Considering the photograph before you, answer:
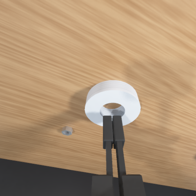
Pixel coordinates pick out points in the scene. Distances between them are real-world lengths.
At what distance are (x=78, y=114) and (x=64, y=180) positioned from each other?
566 mm

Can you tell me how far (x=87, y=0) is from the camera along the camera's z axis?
90 millimetres

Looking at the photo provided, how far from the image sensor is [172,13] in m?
0.091

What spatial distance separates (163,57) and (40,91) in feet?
0.492

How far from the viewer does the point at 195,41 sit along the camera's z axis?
0.103 m

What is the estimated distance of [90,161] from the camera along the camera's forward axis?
1.048ft

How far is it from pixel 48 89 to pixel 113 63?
90 millimetres

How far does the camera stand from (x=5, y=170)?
52.6 centimetres

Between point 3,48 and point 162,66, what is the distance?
16.3cm

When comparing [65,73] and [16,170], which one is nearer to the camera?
[65,73]

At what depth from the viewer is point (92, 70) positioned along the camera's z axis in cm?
13.0

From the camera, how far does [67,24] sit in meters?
0.101

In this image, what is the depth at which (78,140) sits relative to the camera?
0.791 feet

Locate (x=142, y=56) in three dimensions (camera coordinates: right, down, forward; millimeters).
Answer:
(45, -42, 116)

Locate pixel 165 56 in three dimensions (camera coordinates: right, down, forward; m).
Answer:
(0.067, -0.042, 0.114)
